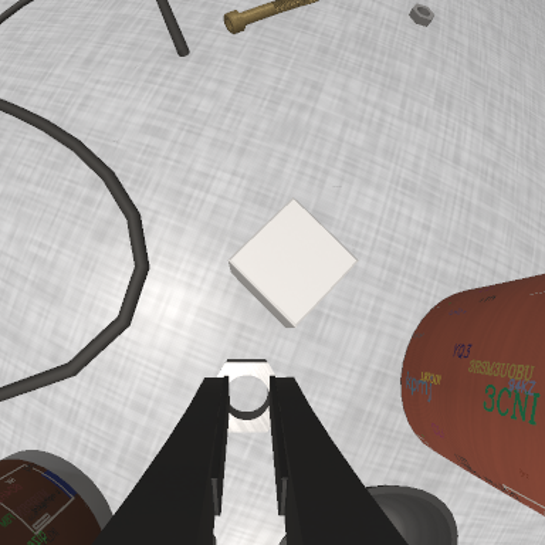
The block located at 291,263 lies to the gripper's right.
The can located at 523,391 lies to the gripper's right.
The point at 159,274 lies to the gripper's left.
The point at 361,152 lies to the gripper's right.
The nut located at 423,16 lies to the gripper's right.
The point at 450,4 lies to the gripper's right.
